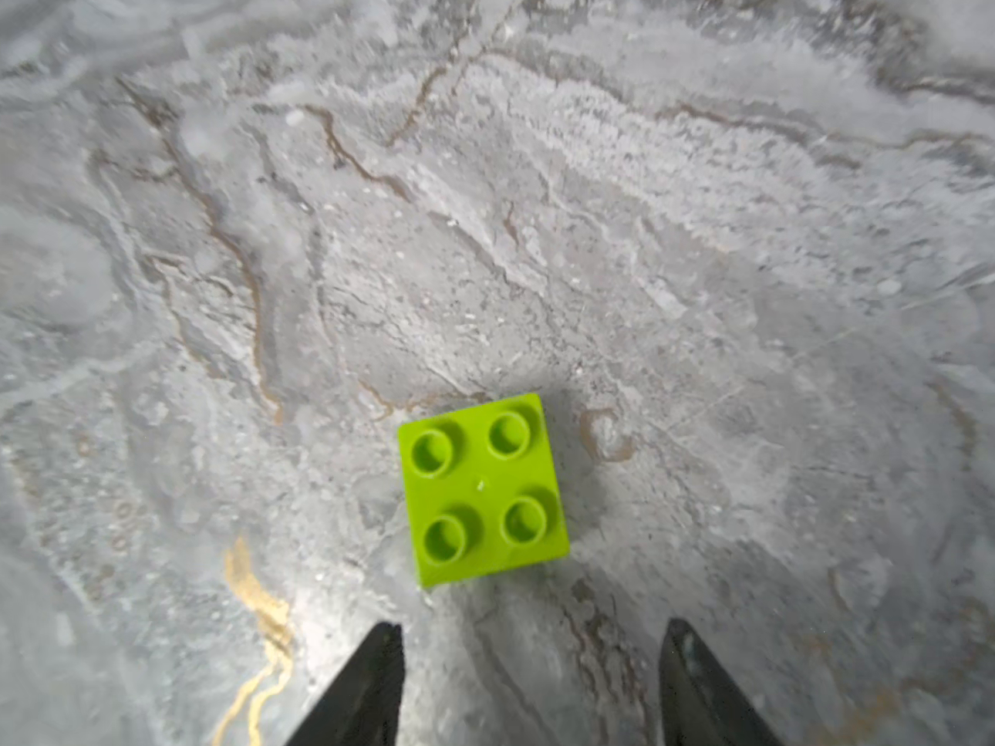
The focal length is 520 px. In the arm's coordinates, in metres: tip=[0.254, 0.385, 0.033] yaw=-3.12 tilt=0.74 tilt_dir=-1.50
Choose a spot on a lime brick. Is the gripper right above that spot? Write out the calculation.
Lime brick: at (482, 491)
Where the gripper would land: (542, 630)
Gap right in the image ≈ -0.011 m
Gap up in the image ≈ 0.026 m
Image right, in the arm's axes = (cos(yaw), sin(yaw)) = (cos(-3.12), sin(-3.12)) = (-1.000, -0.022)
Image up, in the arm's axes = (-sin(yaw), cos(yaw)) = (0.022, -1.000)
Move = gap right · image right + gap up · image up = -0.011 · (-1.000, -0.022) + 0.026 · (0.022, -1.000) = (0.012, -0.026) m
Goal = tip + move = (0.254, 0.385) + (0.012, -0.026) = (0.266, 0.359) m
Length of the move = √(0.012² + (-0.026)²) = 0.029 m
Lined up (within 0.02 m)? 0.029 ≥ 0.02, so no
